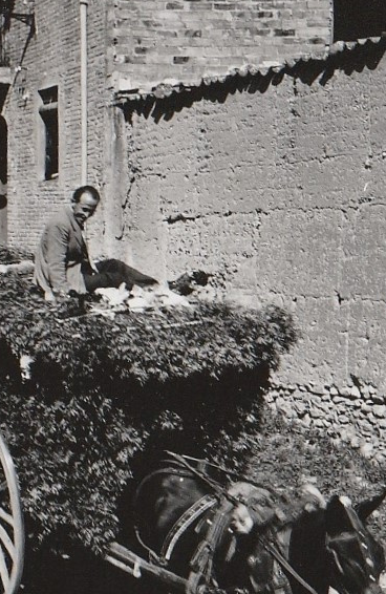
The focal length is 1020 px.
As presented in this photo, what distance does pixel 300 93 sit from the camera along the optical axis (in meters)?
10.7

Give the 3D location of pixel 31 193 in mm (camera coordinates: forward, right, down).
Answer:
(18133, -2851, -1825)

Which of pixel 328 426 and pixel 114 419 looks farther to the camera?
pixel 328 426

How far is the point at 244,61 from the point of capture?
15322 millimetres

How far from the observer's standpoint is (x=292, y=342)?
6906mm

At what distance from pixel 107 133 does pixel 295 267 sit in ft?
17.7

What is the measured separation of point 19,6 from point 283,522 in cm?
1502

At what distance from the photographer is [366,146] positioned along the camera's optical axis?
32.2 ft

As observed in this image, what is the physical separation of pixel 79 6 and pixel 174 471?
1147 centimetres

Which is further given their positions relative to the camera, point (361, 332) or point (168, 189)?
point (168, 189)

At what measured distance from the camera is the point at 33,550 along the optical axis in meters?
6.76

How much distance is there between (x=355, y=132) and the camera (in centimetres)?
998

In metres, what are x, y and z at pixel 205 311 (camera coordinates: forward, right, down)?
(6.79, 0.08, 0.10)

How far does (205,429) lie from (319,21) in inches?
391

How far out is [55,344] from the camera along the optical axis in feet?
19.2

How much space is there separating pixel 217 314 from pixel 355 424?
3697 mm

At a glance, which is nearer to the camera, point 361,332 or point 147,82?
point 361,332

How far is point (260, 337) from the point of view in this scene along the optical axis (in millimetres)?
6551

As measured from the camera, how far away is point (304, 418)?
10571mm

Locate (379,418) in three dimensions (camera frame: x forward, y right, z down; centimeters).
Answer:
(964, 178, 116)

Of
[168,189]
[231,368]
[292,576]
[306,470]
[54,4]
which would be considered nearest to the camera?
[292,576]

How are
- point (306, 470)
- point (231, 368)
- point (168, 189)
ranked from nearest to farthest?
1. point (231, 368)
2. point (306, 470)
3. point (168, 189)

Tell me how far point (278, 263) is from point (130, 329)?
194 inches
